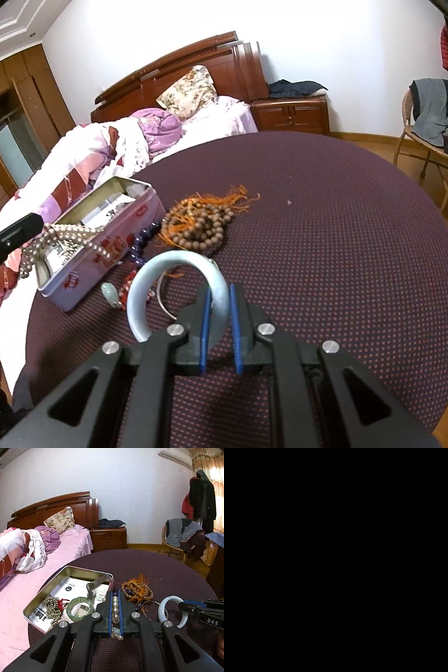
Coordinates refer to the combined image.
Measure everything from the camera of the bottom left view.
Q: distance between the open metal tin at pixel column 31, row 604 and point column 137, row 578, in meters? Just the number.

0.301

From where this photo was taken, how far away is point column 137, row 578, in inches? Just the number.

12.8

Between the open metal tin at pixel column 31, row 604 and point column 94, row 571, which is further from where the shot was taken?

point column 94, row 571

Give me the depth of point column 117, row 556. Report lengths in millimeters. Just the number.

453

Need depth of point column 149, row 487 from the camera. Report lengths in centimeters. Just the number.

152.8

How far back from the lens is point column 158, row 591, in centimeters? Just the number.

27.5

